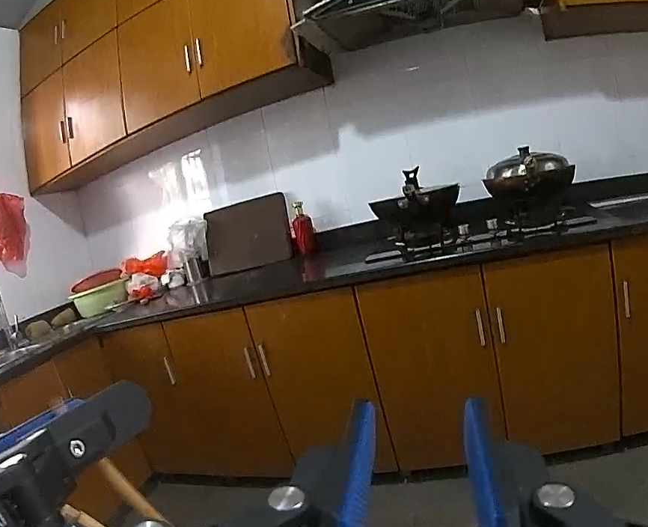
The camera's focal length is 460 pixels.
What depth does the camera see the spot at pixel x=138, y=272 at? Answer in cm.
218.3 cm
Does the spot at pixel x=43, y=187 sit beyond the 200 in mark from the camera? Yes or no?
No
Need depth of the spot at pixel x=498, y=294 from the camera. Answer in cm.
123.7 cm
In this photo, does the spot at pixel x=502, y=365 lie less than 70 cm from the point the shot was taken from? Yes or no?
No
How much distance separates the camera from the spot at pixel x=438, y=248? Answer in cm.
137.6 cm
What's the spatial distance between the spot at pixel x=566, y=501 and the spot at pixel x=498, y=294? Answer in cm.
126.1 cm
